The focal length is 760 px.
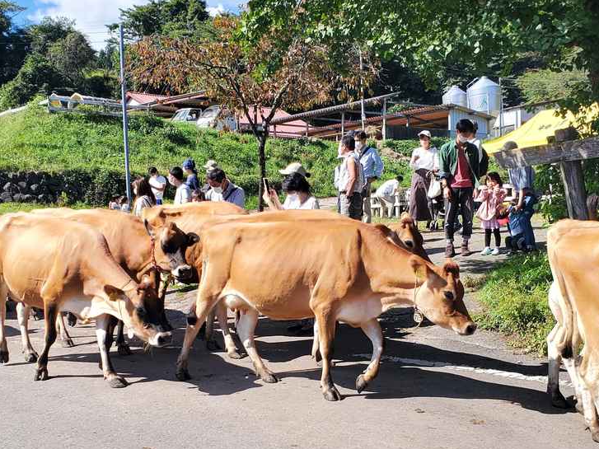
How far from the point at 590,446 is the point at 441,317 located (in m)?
1.77

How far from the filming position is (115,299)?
7581mm

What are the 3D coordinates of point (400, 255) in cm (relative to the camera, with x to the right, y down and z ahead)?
(97, 31, 743)

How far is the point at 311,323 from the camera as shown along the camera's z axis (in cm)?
1022

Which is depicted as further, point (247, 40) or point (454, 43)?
point (247, 40)

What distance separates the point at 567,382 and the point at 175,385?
3868mm

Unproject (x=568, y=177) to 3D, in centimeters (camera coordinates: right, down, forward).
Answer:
(308, -53, 895)

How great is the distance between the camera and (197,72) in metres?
18.4

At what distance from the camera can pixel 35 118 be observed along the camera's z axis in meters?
33.2

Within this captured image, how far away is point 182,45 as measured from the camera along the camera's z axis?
60.9 ft

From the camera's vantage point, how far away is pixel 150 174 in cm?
1639

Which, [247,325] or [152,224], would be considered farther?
[152,224]

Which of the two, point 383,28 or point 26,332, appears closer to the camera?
point 26,332

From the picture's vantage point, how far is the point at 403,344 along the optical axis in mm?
9238

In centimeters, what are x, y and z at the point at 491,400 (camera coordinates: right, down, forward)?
(174, 161, 695)

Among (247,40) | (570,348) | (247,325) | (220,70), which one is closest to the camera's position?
(570,348)

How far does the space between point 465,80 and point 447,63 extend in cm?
5885

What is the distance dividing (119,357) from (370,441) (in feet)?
13.1

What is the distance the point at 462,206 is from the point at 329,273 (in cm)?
604

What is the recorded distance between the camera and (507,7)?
9.70m

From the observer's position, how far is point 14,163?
2807cm

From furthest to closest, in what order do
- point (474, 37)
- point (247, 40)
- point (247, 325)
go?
point (247, 40), point (474, 37), point (247, 325)

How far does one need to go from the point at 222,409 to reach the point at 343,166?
6776 millimetres
